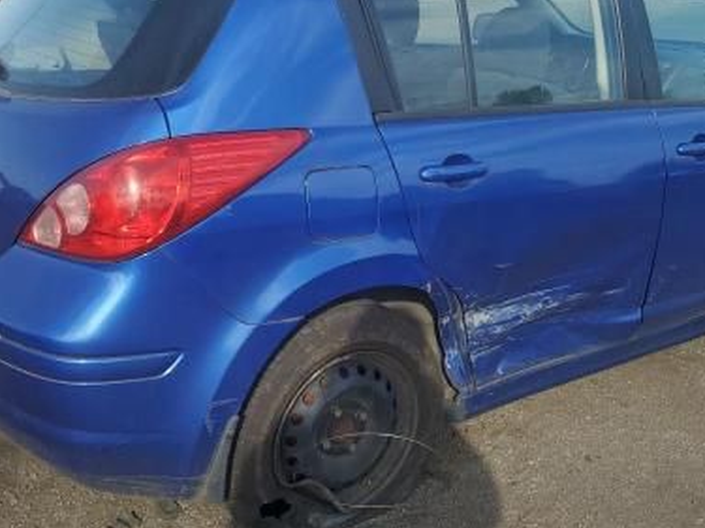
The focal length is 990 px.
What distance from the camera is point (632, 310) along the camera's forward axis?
334 centimetres

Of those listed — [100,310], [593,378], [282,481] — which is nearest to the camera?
[100,310]

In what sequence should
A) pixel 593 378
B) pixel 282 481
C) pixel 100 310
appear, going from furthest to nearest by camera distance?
pixel 593 378 → pixel 282 481 → pixel 100 310

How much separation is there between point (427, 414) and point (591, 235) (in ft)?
2.50

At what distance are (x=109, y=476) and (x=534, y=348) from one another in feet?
4.40

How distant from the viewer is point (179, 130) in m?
2.40

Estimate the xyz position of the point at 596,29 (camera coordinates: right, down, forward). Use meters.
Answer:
(0.81, -0.78, 3.21)

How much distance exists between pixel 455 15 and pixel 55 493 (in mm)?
1866

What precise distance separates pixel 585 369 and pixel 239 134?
1525 millimetres

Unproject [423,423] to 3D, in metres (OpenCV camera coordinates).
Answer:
(0.22, 0.48, 2.98)

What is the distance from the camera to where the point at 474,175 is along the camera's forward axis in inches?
110

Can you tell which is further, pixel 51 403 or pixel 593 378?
pixel 593 378

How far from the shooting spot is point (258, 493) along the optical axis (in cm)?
272

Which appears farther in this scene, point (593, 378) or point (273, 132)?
point (593, 378)

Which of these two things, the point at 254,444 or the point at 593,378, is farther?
the point at 593,378

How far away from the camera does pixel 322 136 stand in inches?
100

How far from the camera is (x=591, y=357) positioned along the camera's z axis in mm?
3296

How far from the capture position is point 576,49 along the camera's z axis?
319 centimetres

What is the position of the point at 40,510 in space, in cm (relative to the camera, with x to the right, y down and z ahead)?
(-91, 72, 299)

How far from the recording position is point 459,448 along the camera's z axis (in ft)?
11.0

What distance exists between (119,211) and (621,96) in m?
1.72

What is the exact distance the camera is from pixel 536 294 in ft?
10.00

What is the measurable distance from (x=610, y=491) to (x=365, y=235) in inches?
48.6
